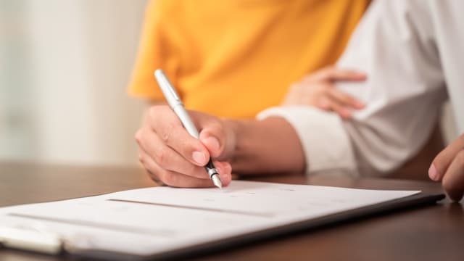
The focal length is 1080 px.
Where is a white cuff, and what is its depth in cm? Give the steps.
Location: (319, 138)
Opposite edges: (280, 106), (357, 174)
Apparent size = sqrt((357 - 280)**2 + (174 - 106)**2) = 103 px
Real size ~ 11.5 cm
Depth = focal length * real size / apparent size = 1080 * 11.5 / 103 = 120.6 cm
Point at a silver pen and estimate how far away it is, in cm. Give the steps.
Location: (183, 118)
Opposite edges: (157, 70), (221, 188)
Apparent size = sqrt((221 - 157)**2 + (188 - 70)**2) = 134 px
Real size ~ 12.4 cm
Depth = focal length * real size / apparent size = 1080 * 12.4 / 134 = 99.9 cm
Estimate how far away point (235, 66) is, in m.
1.606
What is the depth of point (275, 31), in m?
1.592
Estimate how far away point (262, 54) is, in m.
1.601
